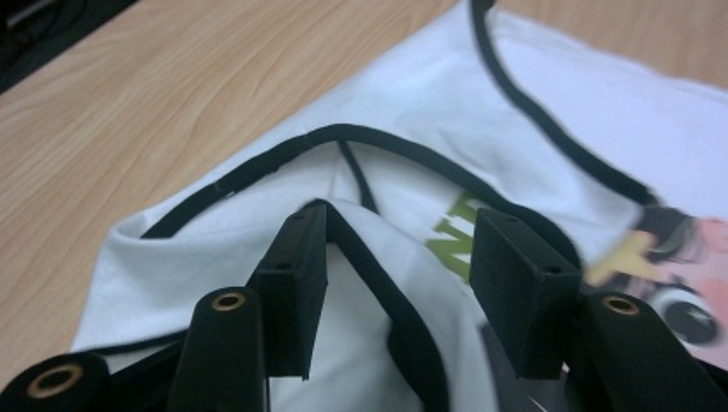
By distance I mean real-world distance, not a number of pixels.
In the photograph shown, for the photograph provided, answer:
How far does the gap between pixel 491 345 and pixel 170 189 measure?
163 mm

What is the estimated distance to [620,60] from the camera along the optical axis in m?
0.207

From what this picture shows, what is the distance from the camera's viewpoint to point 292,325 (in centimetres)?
7.1

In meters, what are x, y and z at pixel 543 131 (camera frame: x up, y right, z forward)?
(0.035, 0.083, 0.172)

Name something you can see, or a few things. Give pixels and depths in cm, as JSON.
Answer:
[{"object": "white shirt", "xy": [553, 107], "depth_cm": 19.5}]

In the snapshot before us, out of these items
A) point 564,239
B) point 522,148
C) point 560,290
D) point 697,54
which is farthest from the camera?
point 697,54

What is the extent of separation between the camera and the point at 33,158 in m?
0.203

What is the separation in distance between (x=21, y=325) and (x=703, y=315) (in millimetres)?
273

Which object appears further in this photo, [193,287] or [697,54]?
[697,54]

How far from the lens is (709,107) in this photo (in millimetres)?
186

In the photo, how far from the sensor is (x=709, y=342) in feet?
0.441

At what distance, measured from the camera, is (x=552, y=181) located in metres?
0.161

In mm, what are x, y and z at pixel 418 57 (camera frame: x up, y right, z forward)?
(80, 29, 200)

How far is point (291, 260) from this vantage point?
0.244 feet

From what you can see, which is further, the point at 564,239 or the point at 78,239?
the point at 78,239

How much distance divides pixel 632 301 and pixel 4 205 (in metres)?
0.263

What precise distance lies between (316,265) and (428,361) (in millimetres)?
57

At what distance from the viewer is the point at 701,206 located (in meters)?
0.161
